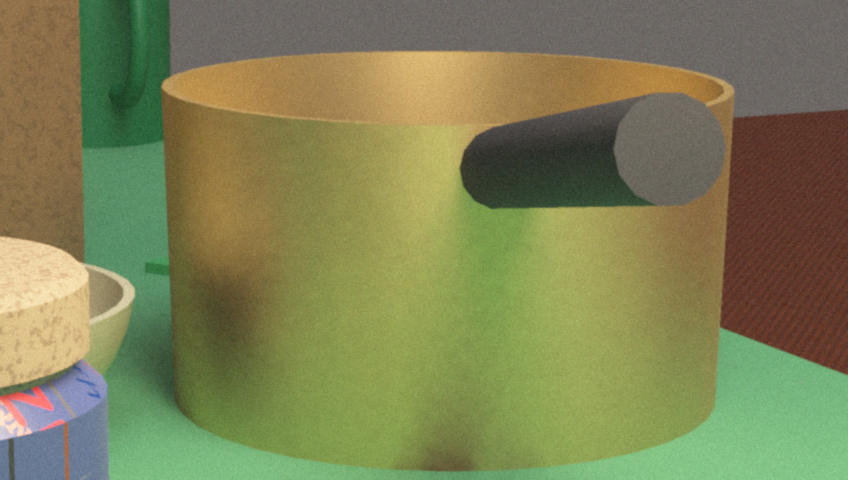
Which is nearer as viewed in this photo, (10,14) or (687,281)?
(687,281)

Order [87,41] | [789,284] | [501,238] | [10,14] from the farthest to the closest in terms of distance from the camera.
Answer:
[789,284] → [87,41] → [10,14] → [501,238]

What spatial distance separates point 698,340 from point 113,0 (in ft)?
1.85

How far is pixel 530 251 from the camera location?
1.965 feet

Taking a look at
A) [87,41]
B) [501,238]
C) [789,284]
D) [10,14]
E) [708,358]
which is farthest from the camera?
[789,284]

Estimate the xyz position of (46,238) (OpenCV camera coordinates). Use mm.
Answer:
(-140, -1, 834)

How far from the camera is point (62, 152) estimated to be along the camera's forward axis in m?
0.83

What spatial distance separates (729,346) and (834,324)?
327.8 centimetres

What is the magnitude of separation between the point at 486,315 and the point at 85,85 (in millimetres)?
579

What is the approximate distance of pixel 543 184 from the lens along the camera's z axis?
1.625ft

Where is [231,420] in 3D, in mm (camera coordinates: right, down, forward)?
(-54, 51, 635)

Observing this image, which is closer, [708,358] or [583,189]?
[583,189]

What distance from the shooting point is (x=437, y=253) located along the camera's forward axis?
596mm

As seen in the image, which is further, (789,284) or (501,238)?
(789,284)

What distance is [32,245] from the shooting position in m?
0.36

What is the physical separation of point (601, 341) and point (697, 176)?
0.19 metres

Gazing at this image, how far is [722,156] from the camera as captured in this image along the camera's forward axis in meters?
0.43

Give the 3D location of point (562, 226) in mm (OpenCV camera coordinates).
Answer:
(37, -4, 600)

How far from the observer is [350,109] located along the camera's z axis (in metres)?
0.75

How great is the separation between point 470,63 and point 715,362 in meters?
0.15

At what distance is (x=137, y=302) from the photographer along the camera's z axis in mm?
806

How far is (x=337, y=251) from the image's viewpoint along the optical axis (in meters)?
0.60

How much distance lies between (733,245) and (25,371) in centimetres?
437.1
